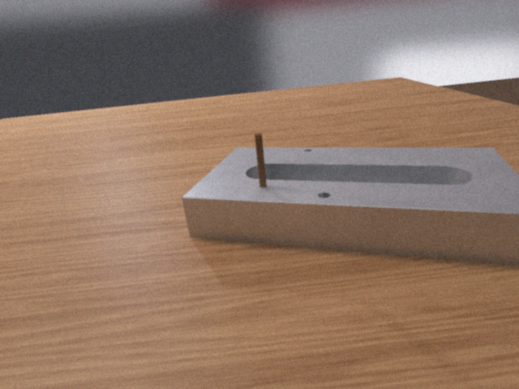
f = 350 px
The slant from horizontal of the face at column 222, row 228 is 90°.
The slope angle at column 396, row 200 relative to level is 0°.
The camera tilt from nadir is 65°.
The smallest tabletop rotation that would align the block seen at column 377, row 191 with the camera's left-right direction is 17°.
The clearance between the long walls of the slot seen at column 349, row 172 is 1.3 inches.
